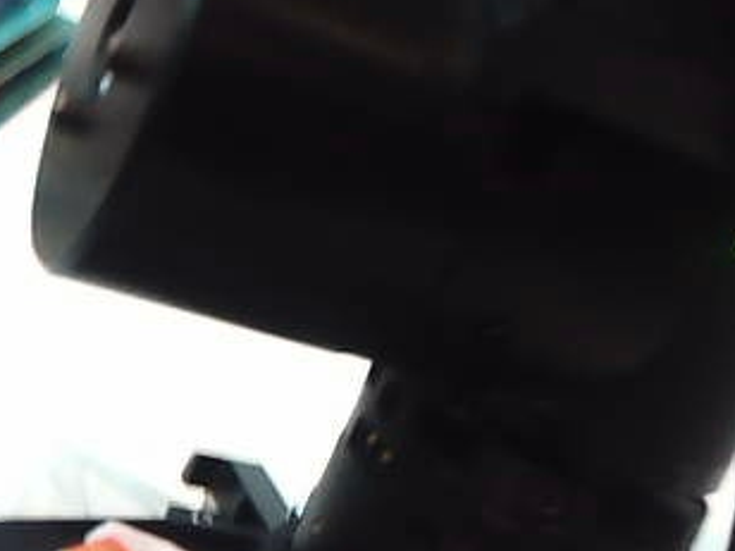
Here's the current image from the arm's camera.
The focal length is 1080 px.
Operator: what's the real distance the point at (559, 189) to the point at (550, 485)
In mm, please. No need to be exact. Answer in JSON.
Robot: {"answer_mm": 48}
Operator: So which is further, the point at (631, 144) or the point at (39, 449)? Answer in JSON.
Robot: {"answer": "point at (39, 449)"}
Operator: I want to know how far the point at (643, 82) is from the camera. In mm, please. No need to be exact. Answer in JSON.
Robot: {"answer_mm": 123}
